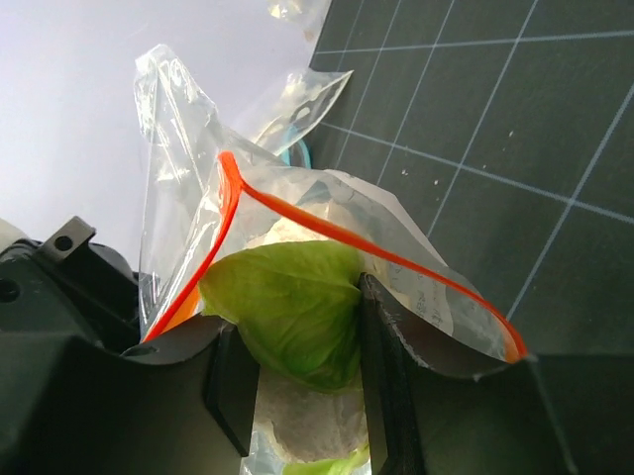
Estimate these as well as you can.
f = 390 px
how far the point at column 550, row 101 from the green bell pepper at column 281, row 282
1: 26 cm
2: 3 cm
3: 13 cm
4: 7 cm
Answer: 1
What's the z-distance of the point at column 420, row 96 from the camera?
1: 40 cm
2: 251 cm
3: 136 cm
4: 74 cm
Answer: 1
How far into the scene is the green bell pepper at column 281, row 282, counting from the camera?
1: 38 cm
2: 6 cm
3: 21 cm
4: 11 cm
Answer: 4
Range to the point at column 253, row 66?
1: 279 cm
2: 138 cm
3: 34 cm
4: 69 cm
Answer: 4
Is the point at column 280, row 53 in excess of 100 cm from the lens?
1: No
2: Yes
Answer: 1
